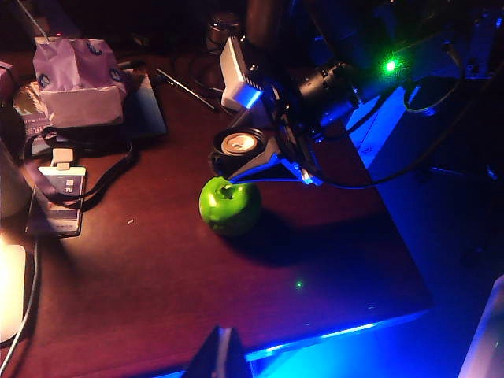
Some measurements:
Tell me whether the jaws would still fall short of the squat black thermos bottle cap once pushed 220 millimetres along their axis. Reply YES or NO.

YES

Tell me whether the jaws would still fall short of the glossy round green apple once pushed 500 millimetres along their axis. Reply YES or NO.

NO

